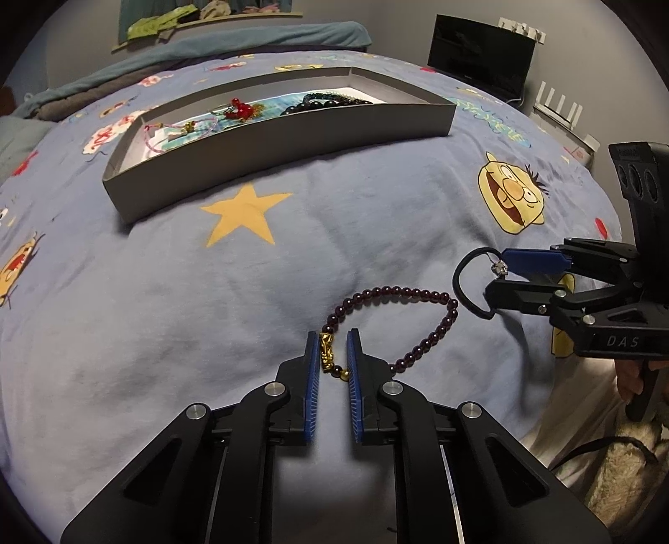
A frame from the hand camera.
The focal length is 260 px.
1. Give the depth of the spot at x=426, y=195 relative to the camera. Measure in m.
0.159 meters
2. Okay, the spot at x=156, y=249 versus the spot at x=296, y=456: which one's closer to the camera?
The spot at x=296, y=456
3. Depth to the spot at x=374, y=375, please. Measure in m.
0.088 meters
4. Of the two, the spot at x=281, y=226 and the spot at x=340, y=391, which one is farther back?
The spot at x=281, y=226
5. Distance of the spot at x=387, y=456 from the lens, in m?
0.090 meters
6. Distance, the spot at x=340, y=391 to the spot at x=387, y=456, in m?
0.037 meters
